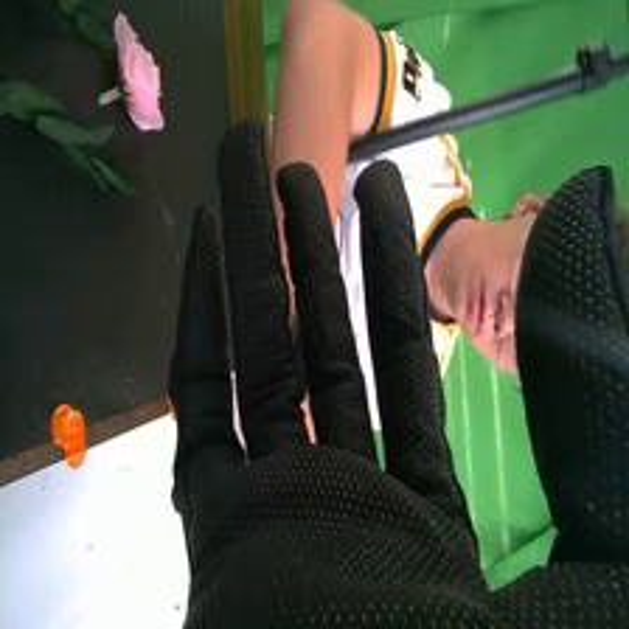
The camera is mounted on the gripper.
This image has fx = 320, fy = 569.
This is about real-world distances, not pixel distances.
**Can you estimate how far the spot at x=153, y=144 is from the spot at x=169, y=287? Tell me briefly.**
Best guess: 6.1 cm.

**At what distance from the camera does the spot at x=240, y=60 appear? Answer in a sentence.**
It's about 39.2 cm away.

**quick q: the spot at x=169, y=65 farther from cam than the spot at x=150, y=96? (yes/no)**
Yes.

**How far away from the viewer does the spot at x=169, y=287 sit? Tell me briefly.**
Estimated at 24.1 cm.

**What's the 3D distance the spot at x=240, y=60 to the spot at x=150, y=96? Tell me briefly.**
Best guess: 21.4 cm.

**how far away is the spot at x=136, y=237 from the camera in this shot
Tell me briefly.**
21.4 cm from the camera.

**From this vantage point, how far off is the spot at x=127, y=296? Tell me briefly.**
20.3 cm.

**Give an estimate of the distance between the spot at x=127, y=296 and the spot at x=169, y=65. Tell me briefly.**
~12.4 cm

